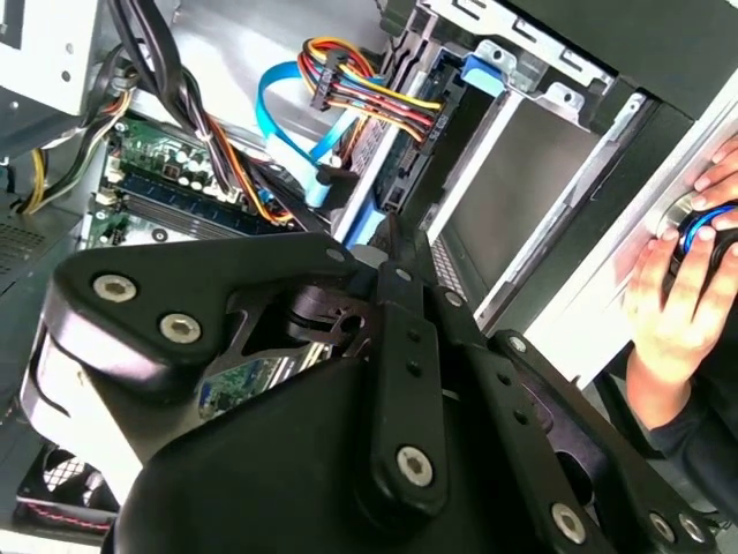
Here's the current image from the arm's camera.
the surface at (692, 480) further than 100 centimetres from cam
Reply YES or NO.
NO
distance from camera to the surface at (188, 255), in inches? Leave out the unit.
3.4
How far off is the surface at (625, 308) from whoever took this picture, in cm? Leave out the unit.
43.8
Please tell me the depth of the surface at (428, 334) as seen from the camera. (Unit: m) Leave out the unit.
0.096
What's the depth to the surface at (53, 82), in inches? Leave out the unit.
6.4
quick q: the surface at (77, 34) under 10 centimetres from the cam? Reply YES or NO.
NO
